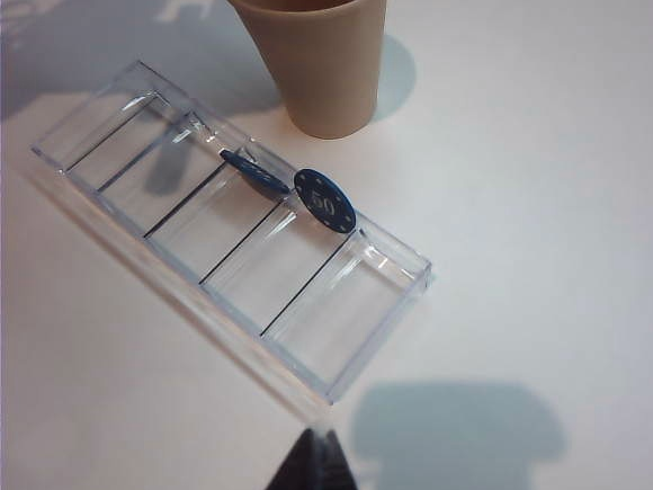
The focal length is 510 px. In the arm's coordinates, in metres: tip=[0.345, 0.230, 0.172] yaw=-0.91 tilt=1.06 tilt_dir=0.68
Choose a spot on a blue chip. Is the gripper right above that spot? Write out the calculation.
Blue chip: at (319, 193)
Spot straight below the gripper: (360, 480)
Error right in the picture ≈ -0.021 m
Error up in the picture ≈ 0.119 m
Picture right, in the arm's axes = (cos(yaw), sin(yaw)) = (cos(-0.91), sin(-0.91)) = (0.614, -0.790)
Picture up, in the arm's axes = (-sin(yaw), cos(yaw)) = (0.790, 0.614)
Move = error right × picture right + error up × picture up = -0.021 × (0.614, -0.790) + 0.119 × (0.790, 0.614) = (0.081, 0.090) m
New position = tip + move = (0.345, 0.230) + (0.081, 0.090) = (0.426, 0.320) m
Distance to move = √(0.081² + 0.090²) = 0.121 m
Lined up (within 0.02 m)? 0.121 ≥ 0.02, so no
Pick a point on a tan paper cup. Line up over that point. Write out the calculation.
Tan paper cup: at (313, 16)
Spot straight below the gripper: (360, 480)
Error right in the picture ≈ -0.018 m
Error up in the picture ≈ 0.164 m
Picture right, in the arm's axes = (cos(yaw), sin(yaw)) = (cos(-0.91), sin(-0.91)) = (0.614, -0.790)
Picture up, in the arm's axes = (-sin(yaw), cos(yaw)) = (0.790, 0.614)
Move = error right × picture right + error up × picture up = -0.018 × (0.614, -0.790) + 0.164 × (0.790, 0.614) = (0.119, 0.115) m
New position = tip + move = (0.345, 0.230) + (0.119, 0.115) = (0.464, 0.345) m
Distance to move = √(0.119² + 0.115²) = 0.165 m
Lined up before the move (within 0.02 m)? 0.165 ≥ 0.02, so no
